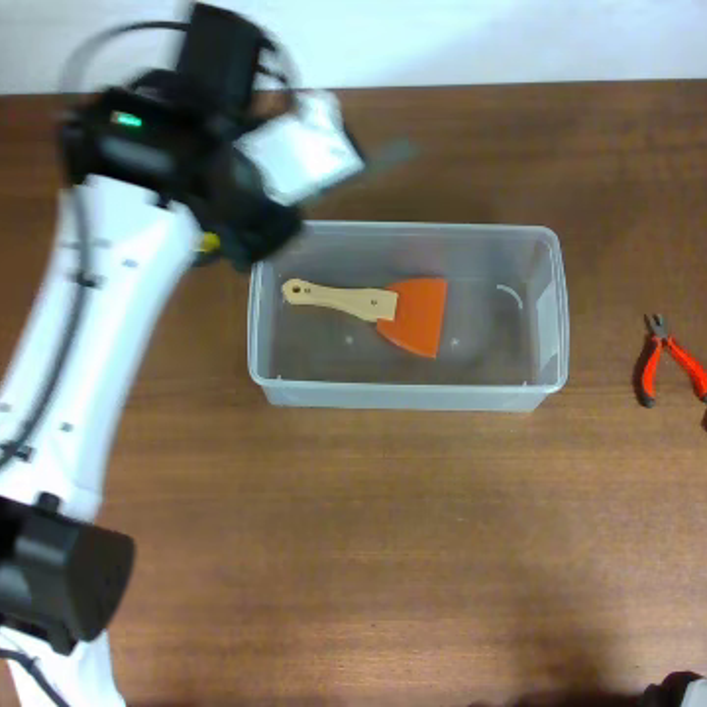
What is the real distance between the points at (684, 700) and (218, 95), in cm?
55.6
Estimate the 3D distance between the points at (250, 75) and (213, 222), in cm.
10.7
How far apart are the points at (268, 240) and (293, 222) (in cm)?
2.3
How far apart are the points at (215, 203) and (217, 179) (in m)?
0.06
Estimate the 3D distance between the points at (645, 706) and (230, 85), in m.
0.57
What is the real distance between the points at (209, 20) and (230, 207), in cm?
12.2
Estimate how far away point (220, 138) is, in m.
0.52
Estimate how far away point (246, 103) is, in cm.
58.2
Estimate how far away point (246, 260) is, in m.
0.67
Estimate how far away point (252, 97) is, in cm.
58.8
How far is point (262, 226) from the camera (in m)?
0.67
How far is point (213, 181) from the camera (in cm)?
52.1
